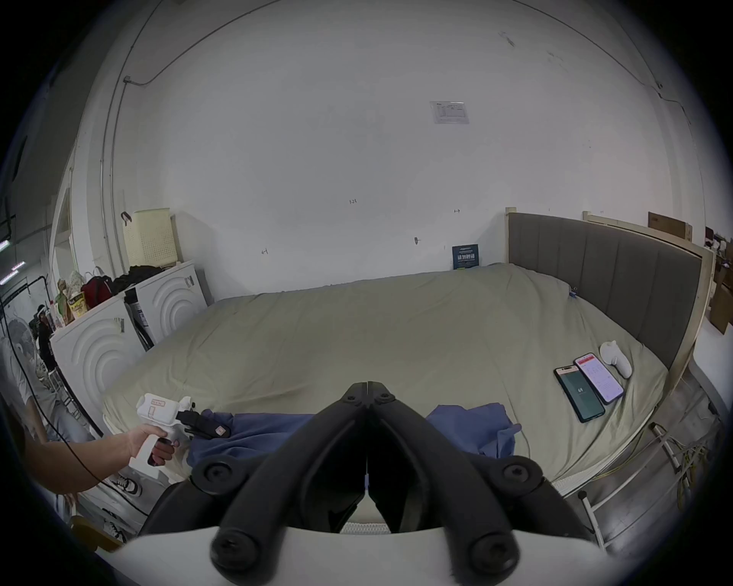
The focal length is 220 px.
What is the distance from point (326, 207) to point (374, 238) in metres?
0.344

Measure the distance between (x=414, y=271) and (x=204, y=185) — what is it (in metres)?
1.647

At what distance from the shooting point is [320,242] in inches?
50.99

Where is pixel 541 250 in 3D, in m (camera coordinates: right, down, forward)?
(0.823, -0.200, 0.791)

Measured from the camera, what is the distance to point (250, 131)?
103.9 centimetres

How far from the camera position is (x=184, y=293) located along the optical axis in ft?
3.802

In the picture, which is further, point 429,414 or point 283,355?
point 283,355

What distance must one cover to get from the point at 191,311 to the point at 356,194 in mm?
1372

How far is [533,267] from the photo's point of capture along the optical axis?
2.857 feet

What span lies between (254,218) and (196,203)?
58.1 cm

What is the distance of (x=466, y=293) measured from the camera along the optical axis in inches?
33.07

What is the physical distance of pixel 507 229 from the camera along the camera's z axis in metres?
1.118

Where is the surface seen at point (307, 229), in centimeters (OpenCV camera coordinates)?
(-36.3, -39.2, 127.1)

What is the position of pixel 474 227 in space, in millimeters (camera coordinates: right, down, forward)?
(669, -409, 1197)

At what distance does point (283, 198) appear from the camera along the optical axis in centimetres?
120.7

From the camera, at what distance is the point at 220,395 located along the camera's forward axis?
470 millimetres

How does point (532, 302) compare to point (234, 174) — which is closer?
point (532, 302)

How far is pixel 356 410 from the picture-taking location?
82 mm

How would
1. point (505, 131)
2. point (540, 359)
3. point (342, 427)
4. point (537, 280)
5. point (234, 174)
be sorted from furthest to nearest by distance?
point (234, 174), point (505, 131), point (537, 280), point (540, 359), point (342, 427)

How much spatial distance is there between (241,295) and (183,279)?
1.527ft

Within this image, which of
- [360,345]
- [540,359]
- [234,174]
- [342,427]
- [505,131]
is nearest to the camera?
[342,427]

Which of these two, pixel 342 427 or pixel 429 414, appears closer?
pixel 342 427

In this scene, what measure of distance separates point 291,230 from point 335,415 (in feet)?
4.459
